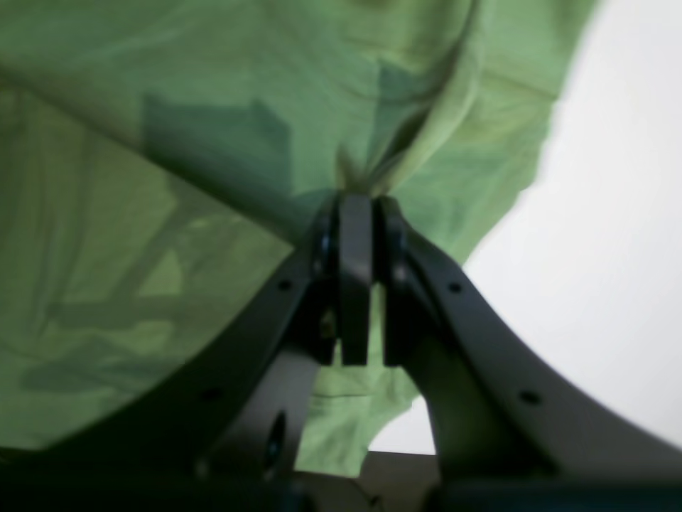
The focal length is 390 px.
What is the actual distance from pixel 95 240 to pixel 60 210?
0.055 feet

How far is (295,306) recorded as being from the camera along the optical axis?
80mm

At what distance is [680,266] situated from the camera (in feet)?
0.81

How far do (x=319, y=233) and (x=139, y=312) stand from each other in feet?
0.40

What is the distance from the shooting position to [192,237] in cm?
17.5

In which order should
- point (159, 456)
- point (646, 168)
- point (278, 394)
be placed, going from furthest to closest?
point (646, 168) > point (278, 394) > point (159, 456)

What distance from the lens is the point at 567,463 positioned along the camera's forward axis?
0.04m

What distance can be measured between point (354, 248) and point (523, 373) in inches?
1.83

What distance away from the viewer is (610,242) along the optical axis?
231mm

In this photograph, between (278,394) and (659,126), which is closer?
(278,394)

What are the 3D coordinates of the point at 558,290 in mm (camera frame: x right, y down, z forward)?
(140, 22, 241)

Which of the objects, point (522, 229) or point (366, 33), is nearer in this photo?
point (366, 33)

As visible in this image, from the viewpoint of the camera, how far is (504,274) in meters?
0.23

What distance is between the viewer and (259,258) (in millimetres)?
181

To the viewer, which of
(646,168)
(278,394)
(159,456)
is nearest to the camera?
(159,456)

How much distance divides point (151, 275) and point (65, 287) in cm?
3.6

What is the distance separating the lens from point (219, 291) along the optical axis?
0.18m

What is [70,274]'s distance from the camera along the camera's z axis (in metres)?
0.17

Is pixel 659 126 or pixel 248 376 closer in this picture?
pixel 248 376

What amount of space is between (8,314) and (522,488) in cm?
21.4

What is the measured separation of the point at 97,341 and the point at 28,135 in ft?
0.30

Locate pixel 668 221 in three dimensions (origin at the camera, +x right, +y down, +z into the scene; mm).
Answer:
(206, -22, 230)

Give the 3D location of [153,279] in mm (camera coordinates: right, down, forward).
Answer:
(-82, 11, 179)
